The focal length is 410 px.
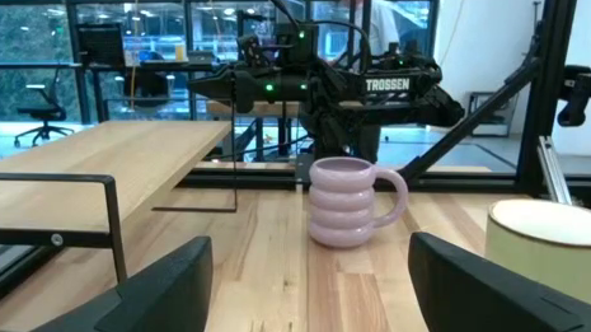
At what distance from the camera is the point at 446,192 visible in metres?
0.780

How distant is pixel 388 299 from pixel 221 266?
0.198 meters

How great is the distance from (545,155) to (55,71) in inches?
176.25

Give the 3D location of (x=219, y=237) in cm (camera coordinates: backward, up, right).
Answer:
(-57.7, -10.1, -10.9)

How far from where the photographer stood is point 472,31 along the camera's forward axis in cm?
414.5

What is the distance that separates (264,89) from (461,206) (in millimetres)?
384

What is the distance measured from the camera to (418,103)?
0.793 metres

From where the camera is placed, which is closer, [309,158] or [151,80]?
[309,158]

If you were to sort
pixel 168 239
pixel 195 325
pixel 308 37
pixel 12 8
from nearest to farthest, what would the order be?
pixel 195 325 < pixel 168 239 < pixel 308 37 < pixel 12 8

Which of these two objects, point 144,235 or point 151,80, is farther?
point 151,80

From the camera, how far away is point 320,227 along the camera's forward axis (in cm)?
54.6

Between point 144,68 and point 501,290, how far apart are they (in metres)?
3.691

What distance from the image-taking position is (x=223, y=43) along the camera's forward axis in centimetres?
408.3

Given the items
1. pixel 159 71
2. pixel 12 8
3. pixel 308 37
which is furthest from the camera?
pixel 12 8

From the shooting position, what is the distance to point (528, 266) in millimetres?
325

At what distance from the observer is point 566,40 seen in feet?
2.341

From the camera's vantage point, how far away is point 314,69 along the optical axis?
70.3 cm

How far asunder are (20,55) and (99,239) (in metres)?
4.768

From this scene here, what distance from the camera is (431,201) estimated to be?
28.88 inches

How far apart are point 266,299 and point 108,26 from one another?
11.843 feet

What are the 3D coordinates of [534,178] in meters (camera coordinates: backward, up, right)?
(-0.770, -0.024, 0.433)

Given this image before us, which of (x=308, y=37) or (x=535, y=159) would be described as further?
(x=535, y=159)

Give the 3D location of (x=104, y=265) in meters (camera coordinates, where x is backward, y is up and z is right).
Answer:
(-0.492, -0.123, -0.237)
